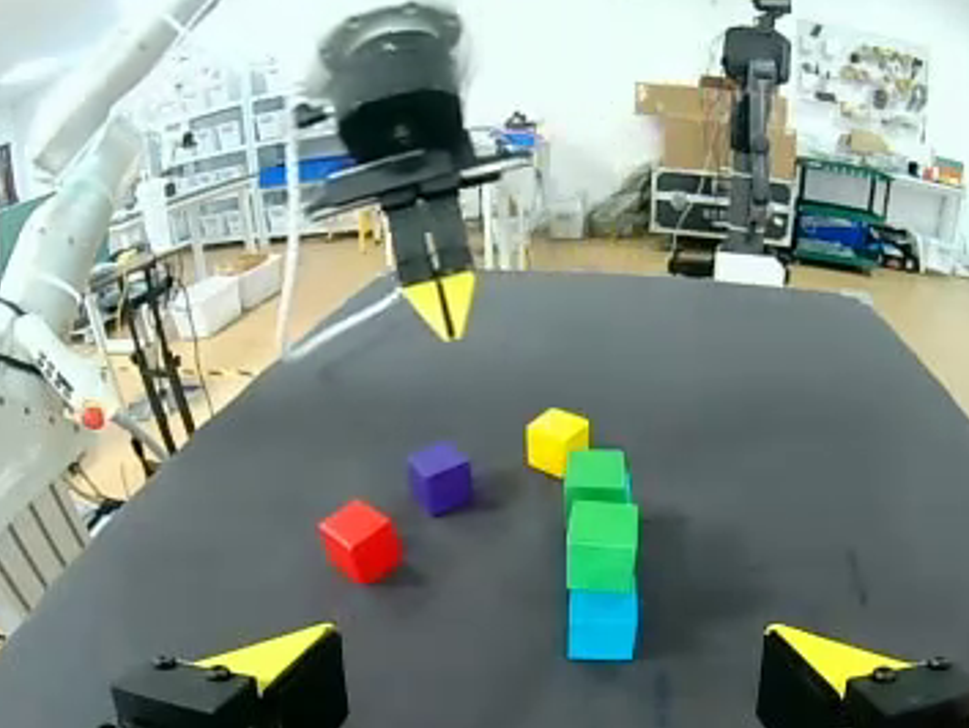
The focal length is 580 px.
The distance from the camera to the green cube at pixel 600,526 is 25.0 cm.
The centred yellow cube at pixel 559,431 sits 37.5 cm from the camera.
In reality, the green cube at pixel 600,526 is 2.9 cm wide.
